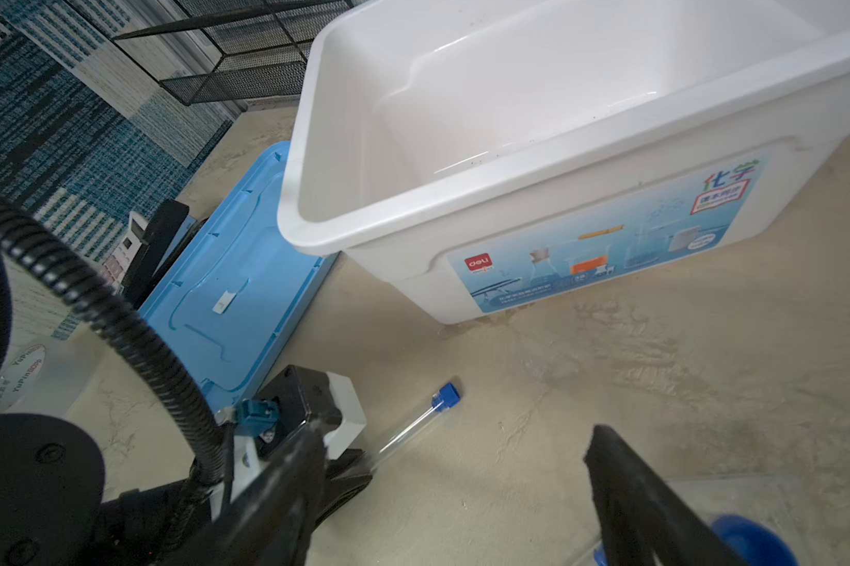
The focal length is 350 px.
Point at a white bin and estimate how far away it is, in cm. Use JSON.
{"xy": [567, 116], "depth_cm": 37.7}
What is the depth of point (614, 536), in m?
0.082
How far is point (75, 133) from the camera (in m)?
0.540
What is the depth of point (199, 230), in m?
0.496
